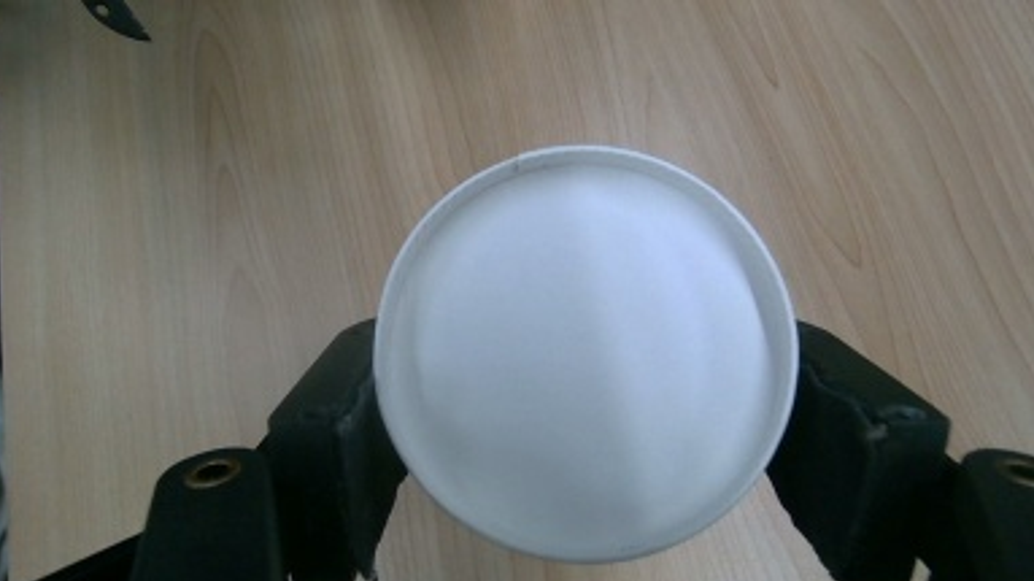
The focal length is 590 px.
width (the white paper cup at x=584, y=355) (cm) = 5
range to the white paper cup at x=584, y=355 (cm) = 8
